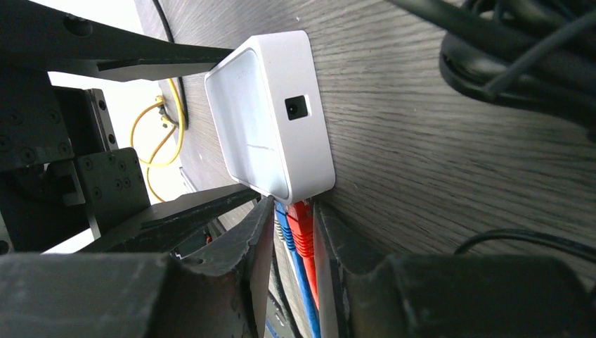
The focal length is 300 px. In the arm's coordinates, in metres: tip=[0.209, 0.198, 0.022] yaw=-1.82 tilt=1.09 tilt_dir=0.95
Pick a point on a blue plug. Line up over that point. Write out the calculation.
Blue plug: at (284, 224)
Where the gripper would land: (293, 204)
Error right in the image ≈ -0.004 m
Error up in the image ≈ -0.014 m
Image right, in the arm's axes = (cos(yaw), sin(yaw)) = (cos(-1.82), sin(-1.82)) = (-0.247, -0.969)
Image up, in the arm's axes = (-sin(yaw), cos(yaw)) = (0.969, -0.247)
Move = error right * image right + error up * image up = -0.004 * (-0.247, -0.969) + (-0.014) * (0.969, -0.247) = (-0.013, 0.007) m
New position = tip + move = (0.209, 0.198) + (-0.013, 0.007) = (0.196, 0.205) m
Length of the move = sqrt((-0.013)^2 + 0.007^2) = 0.015 m
Lined up already (within 0.02 m)? 0.015 < 0.02, so yes
